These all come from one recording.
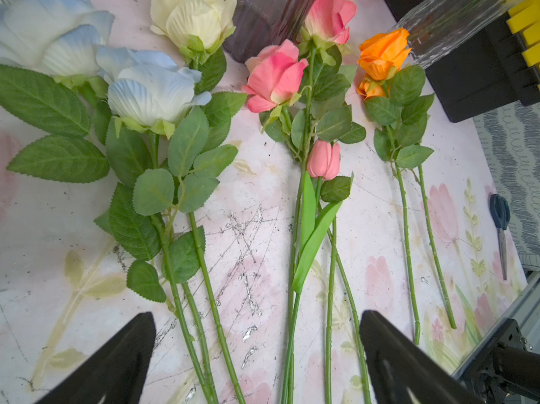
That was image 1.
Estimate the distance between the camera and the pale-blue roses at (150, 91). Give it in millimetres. Roughly 152 millimeters from the viewpoint.
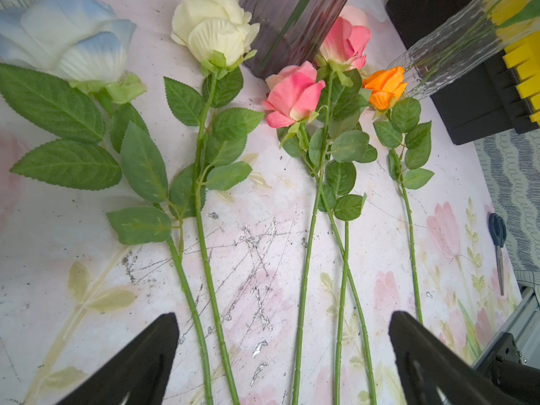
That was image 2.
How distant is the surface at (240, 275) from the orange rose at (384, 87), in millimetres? Estimated: 328 millimeters.
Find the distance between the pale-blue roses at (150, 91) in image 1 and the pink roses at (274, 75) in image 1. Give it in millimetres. approx 129 millimeters
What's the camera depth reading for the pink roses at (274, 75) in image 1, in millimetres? Somewhere near 232 millimeters.
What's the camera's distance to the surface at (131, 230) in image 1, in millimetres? 175 millimeters, roughly.
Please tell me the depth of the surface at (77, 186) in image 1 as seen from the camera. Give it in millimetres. About 177 millimeters from the camera.
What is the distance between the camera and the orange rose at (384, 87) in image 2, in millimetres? Somewhere near 336 millimeters.
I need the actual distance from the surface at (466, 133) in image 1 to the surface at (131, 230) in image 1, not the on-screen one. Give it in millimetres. approx 678 millimeters
